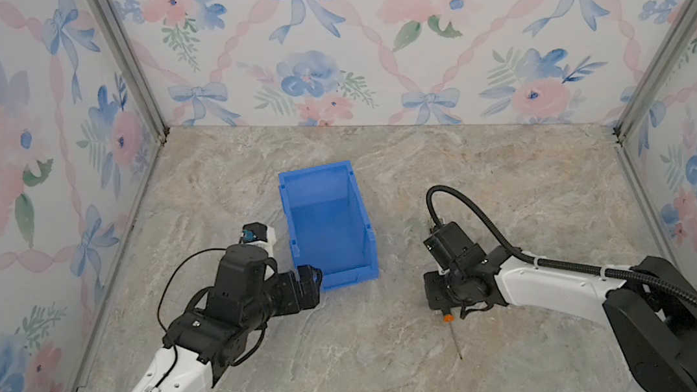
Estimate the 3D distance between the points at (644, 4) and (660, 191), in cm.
41.8
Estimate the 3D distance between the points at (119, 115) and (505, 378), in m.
0.959
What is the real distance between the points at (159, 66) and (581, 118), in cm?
103.7
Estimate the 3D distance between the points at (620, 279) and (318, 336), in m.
0.552
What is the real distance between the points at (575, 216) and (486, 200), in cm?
19.5
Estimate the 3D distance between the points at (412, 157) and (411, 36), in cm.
28.4
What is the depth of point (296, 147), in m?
1.188
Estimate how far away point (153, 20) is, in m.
1.024
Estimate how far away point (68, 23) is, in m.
0.891
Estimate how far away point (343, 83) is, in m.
1.160
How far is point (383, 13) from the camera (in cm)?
101.4
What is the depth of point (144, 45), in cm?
107.0
